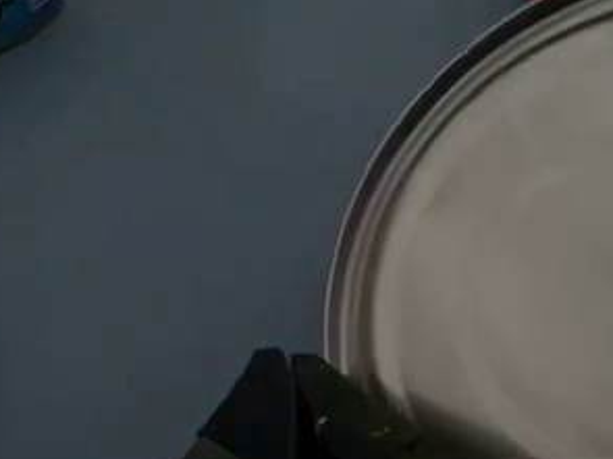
Input: depth of the spot at pixel (212, 437)
(in meters)
Output: It's 0.073 m away.
Input: When you look at this picture and think about how far things are from the camera, which would you say is nearer, the spot at pixel (472, 341) or the spot at pixel (285, 30)?
Output: The spot at pixel (472, 341), it seems.
Input: Let me know the depth of the spot at pixel (94, 360). (in meters)
Output: The camera is 0.124 m from the spot at pixel (94, 360).
Input: Which is closer to the camera if you compare the spot at pixel (161, 275) and the spot at pixel (528, 190)?
Output: Going with the spot at pixel (528, 190).
Input: How distant is the spot at pixel (161, 275) from the spot at pixel (518, 422) in meters?
Output: About 0.076 m apart.
